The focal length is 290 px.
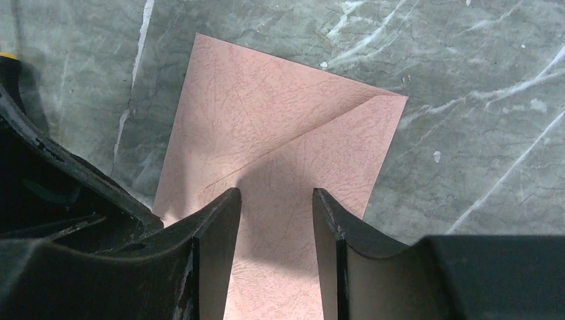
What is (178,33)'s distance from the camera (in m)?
0.14

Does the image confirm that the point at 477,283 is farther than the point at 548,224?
No

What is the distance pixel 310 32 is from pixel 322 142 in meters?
0.06

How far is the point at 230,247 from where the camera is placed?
0.12 m

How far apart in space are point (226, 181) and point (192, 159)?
0.02m

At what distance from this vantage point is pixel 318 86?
0.479ft

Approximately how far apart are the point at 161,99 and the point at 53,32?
0.212 feet

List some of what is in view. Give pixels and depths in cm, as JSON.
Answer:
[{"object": "envelope", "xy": [280, 127], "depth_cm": 15.0}]

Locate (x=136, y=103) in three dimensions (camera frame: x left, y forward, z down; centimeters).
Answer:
(8.0, 15.1, -2.9)

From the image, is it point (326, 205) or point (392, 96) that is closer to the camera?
point (326, 205)

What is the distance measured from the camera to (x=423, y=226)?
0.507ft

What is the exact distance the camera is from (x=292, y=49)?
0.14 meters

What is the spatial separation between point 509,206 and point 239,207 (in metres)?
0.14

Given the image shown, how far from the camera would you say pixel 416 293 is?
0.124 feet

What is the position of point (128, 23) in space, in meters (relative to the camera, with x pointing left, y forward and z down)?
(0.081, 0.145, -0.069)

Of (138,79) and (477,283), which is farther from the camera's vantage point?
(138,79)

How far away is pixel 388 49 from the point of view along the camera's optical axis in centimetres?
14.2

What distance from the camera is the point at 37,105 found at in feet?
0.50
